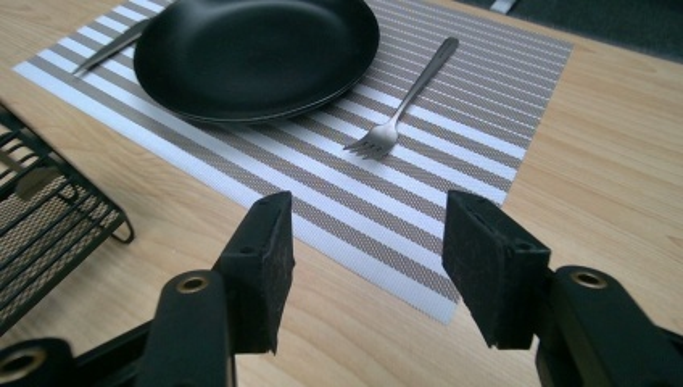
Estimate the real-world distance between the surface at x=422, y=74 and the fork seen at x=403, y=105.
5.3cm
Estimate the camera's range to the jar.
This photo doesn't show any jar.
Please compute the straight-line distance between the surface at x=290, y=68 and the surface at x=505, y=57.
19.7cm
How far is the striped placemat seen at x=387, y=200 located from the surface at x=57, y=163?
18.6cm
